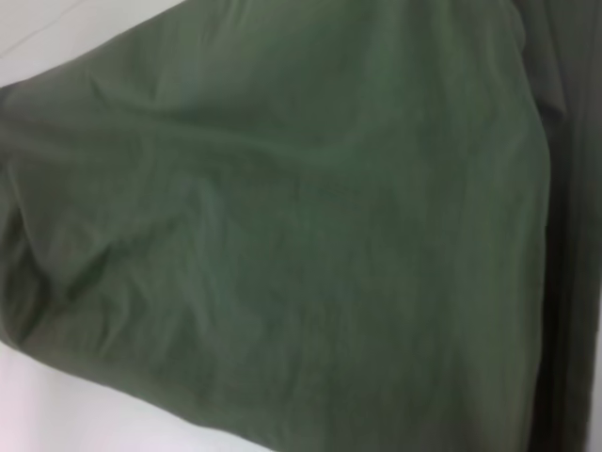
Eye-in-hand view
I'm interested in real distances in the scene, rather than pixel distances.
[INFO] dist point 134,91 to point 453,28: 225 mm.
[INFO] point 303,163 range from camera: 288 mm.
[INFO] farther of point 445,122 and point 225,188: Point 225,188.
